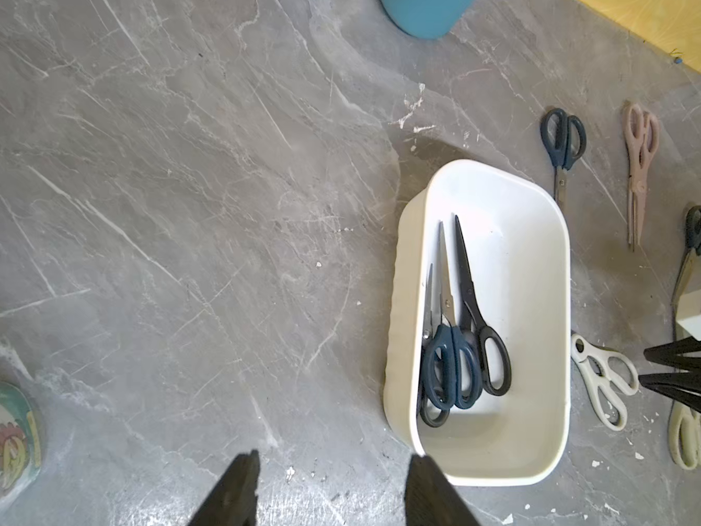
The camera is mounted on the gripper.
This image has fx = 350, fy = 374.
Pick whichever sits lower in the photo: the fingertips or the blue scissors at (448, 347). The fingertips
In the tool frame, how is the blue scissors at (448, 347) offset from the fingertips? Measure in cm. Right by 11 centimeters; down by 11 centimeters; forward by 20 centimeters
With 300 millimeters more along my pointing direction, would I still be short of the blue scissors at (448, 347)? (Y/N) N
